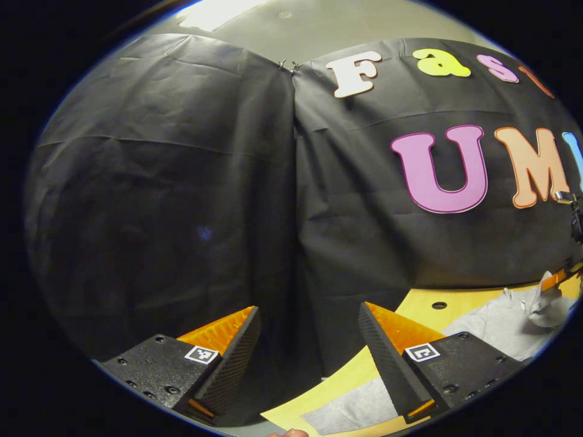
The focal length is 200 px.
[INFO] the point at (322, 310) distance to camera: 27 inches
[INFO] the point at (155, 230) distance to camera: 12 inches
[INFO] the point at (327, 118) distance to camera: 27 inches
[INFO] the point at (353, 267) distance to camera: 26 inches
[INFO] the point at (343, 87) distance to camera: 25 inches
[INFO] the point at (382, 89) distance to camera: 21 inches
